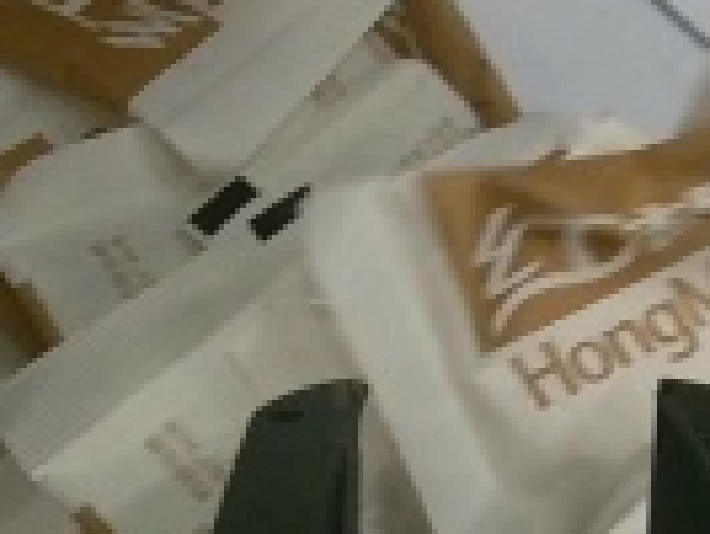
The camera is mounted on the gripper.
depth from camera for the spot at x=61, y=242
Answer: 13.1 cm
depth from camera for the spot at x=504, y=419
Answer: 11.2 cm
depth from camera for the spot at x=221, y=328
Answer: 12.1 cm
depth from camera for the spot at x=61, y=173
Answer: 13.2 cm
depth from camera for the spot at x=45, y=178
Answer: 13.0 cm
